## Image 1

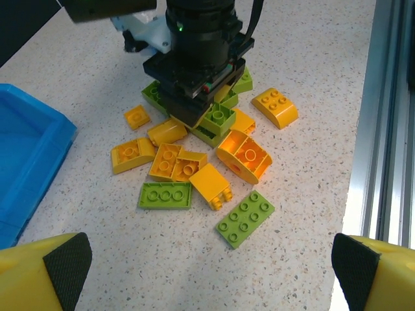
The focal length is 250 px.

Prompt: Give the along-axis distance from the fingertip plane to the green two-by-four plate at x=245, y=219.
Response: Approx. 15.0 cm.

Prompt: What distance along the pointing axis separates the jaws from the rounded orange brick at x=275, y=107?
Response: Approx. 26.0 cm.

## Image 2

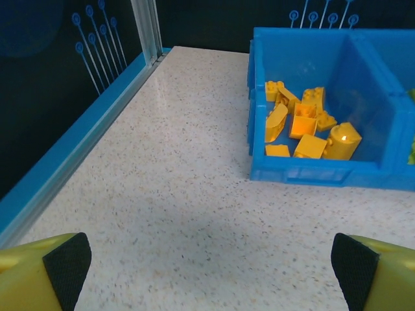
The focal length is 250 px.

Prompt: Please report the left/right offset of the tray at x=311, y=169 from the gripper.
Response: 11.3 cm right.

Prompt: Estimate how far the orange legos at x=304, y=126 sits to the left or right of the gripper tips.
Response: 13.1 cm right.

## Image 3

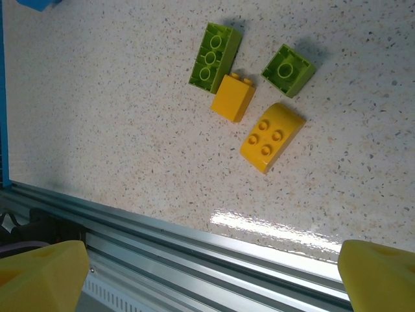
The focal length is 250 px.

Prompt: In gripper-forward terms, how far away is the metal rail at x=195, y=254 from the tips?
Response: Approx. 16.0 cm.

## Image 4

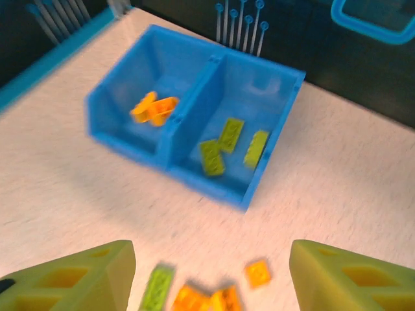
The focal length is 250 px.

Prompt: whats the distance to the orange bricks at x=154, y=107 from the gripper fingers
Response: Approx. 42.5 cm.

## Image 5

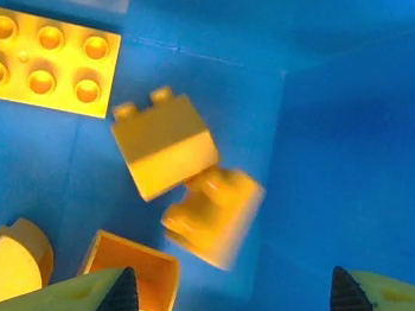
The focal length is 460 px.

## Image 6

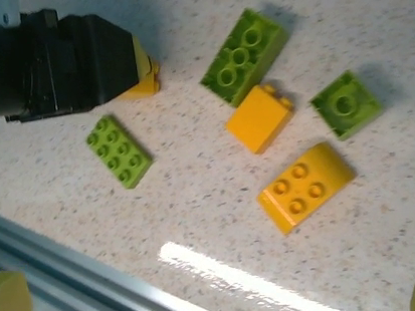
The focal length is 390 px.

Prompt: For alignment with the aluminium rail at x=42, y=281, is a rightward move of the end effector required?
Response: Nope.

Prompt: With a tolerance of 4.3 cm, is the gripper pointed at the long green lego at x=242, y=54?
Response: Yep.

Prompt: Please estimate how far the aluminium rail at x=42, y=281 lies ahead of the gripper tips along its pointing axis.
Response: Approx. 21.3 cm.

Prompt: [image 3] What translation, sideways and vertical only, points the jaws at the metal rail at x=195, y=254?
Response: 1.8 cm left and 17.2 cm down.

